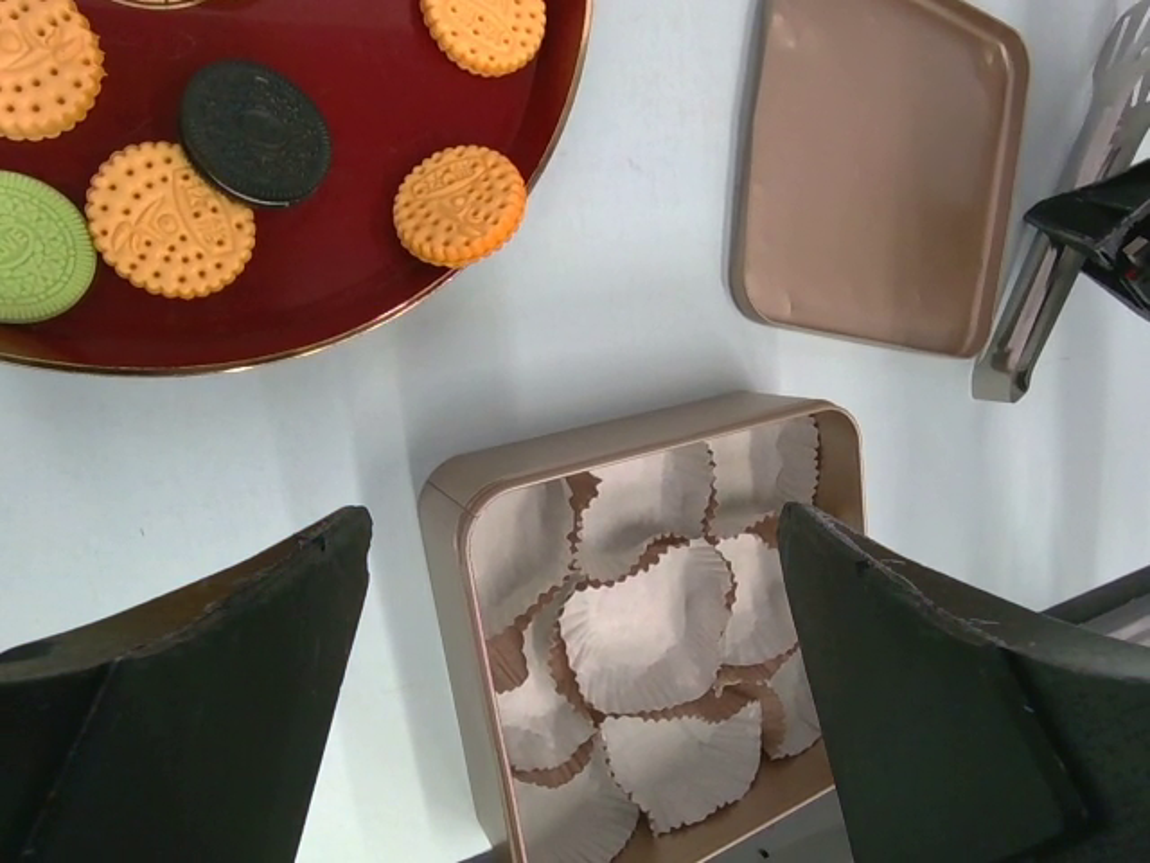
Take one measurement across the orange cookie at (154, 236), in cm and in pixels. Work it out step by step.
Physical span ≈ 4.0 cm
Opposite edges: (120, 275), (203, 183)
Span in the image = √((203 - 120)² + (275 - 183)²) = 124 px
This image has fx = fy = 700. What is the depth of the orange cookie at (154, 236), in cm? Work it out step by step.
Distance from the camera = focal length · physical span / span in the image = 700 · 4.0 / 124 = 22.6 cm
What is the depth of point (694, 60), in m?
0.320
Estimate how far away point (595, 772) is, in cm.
31.5
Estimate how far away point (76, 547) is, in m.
0.236
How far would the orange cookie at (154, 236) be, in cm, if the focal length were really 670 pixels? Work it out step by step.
Distance from the camera = focal length · physical span / span in the image = 670 · 4.0 / 124 = 21.6 cm
